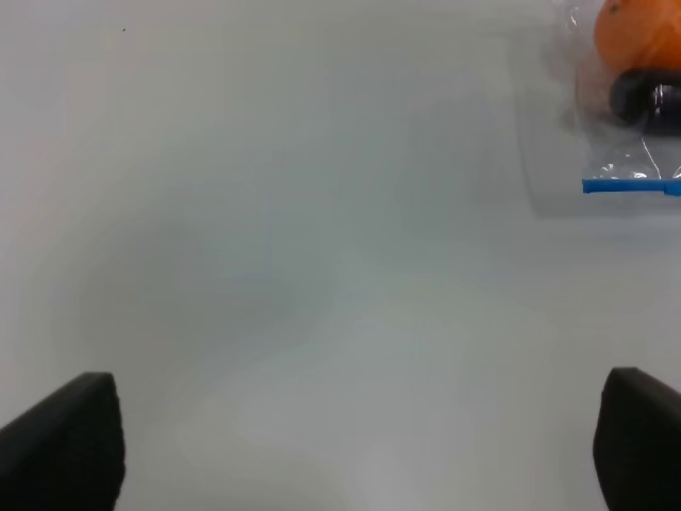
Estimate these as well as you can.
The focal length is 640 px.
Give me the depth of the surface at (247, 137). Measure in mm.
Roughly 406 mm
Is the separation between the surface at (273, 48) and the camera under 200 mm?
No
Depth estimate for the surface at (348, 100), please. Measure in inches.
Roughly 16.5 in
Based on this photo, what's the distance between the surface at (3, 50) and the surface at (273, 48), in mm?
Roughly 185 mm
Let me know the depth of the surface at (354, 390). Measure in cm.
Roughly 32.8 cm
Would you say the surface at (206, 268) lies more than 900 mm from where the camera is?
No
